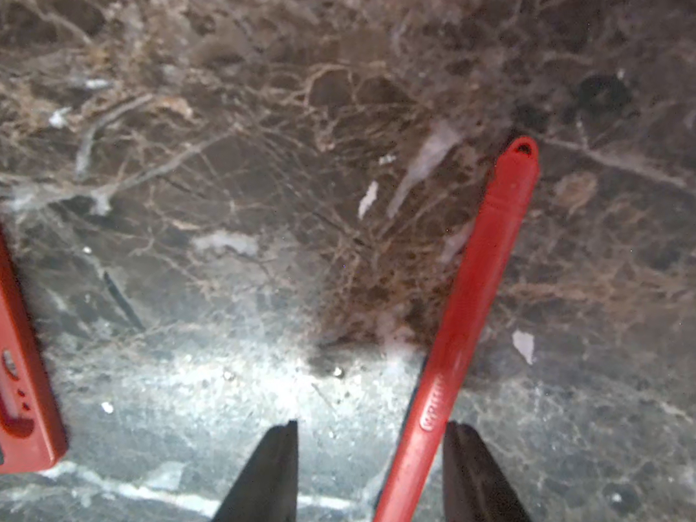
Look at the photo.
Q: If we only count the gripper's forward direction, how far is the red stylus from the fingertips? No need to be exact.
A: about 0.02 metres
Q: lateral offset of the red stylus from the gripper fingers? No need to be exact.
A: right by 0.03 metres
Q: Is it an upward or downward move in the gripper's image to point at the red stylus?
A: up
